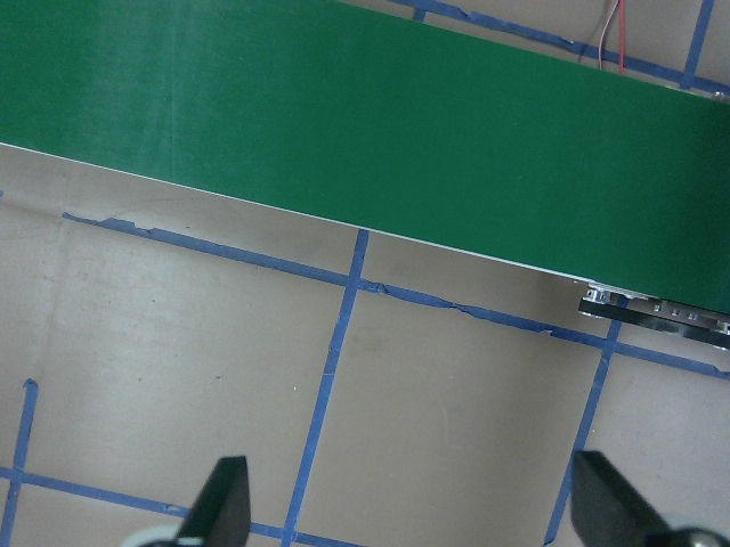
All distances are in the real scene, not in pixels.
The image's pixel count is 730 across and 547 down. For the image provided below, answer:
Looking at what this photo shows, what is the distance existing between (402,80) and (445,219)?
0.339ft

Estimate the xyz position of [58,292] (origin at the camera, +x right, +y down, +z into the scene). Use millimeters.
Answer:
(-265, 16, 454)

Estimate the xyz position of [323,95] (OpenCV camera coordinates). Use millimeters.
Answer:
(-31, -126, 375)

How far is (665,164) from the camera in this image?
0.39 m

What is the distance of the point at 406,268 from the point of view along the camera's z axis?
46.3 centimetres

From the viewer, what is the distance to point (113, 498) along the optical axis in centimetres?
47.6

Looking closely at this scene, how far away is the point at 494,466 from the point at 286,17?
0.41m

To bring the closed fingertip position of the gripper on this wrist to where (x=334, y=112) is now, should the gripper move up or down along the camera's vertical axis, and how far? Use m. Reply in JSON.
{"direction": "up", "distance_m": 0.172}

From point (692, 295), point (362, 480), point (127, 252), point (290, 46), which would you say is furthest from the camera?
point (362, 480)

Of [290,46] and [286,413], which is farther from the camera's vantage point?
[286,413]

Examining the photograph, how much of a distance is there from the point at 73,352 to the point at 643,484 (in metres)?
0.53

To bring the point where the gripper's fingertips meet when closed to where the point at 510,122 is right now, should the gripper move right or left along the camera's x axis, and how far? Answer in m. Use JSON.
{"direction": "right", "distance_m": 0.091}

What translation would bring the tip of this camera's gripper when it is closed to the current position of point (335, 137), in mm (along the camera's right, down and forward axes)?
(-34, -155, 217)

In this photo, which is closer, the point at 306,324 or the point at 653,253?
the point at 653,253

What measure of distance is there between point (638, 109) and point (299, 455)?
394 mm

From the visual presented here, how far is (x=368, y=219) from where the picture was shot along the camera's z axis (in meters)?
0.38

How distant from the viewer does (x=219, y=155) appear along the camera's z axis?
37.5 cm

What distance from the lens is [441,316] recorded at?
0.47 m

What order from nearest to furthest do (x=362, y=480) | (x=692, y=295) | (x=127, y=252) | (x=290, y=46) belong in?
1. (x=290, y=46)
2. (x=692, y=295)
3. (x=127, y=252)
4. (x=362, y=480)

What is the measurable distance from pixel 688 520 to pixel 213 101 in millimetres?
558

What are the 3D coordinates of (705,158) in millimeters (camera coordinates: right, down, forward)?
(249, -84, 389)

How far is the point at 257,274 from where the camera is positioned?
459 millimetres

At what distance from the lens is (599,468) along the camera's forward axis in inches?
5.18

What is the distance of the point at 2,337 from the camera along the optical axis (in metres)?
0.46

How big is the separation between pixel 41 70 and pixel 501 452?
478 millimetres

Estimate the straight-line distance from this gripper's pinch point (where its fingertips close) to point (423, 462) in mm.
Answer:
345
